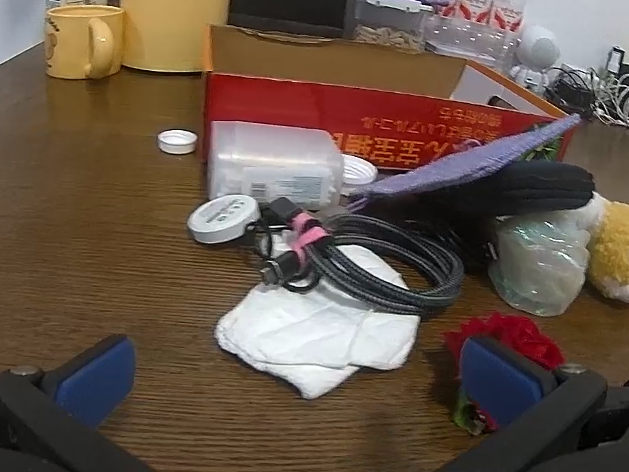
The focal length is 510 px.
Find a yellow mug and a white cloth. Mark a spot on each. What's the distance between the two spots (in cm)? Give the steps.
Yellow mug: at (82, 33), depth ≈ 51.0 cm
White cloth: at (315, 337), depth ≈ 21.7 cm
Offset in the image plane ≈ 35.3 cm
Depth offset = 51.0 - 21.7 = 29.3 cm
Total distance = √(offset in the image plane² + depth offset²) = √(35.3² + 29.3²) = 45.9 cm
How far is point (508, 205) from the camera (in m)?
0.249
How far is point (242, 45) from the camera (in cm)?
55.2
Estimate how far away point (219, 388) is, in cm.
20.0
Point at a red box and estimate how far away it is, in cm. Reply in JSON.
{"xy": [392, 107], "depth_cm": 37.9}
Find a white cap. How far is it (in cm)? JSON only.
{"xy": [174, 142], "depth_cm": 39.7}
